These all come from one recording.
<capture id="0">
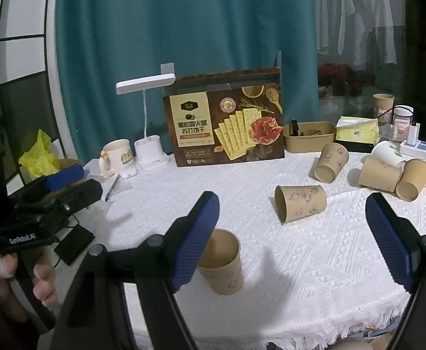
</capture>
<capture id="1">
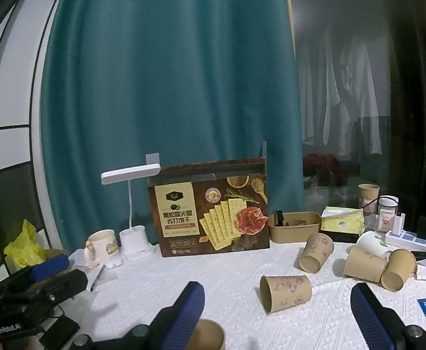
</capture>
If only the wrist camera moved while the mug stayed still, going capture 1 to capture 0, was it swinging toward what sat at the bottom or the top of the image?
The bottom

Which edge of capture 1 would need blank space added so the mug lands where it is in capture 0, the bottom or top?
Bottom

